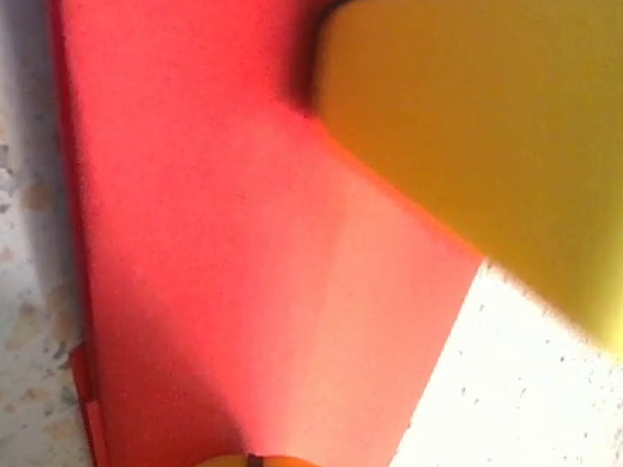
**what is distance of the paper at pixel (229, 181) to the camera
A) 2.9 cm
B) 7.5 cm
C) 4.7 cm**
B

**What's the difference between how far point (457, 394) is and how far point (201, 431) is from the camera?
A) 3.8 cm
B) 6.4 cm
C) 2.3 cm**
B

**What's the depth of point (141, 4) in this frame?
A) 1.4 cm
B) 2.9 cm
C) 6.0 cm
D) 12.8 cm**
C

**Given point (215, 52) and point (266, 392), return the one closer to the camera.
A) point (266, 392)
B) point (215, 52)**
B

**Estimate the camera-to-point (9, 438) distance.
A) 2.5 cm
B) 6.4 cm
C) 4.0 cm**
B

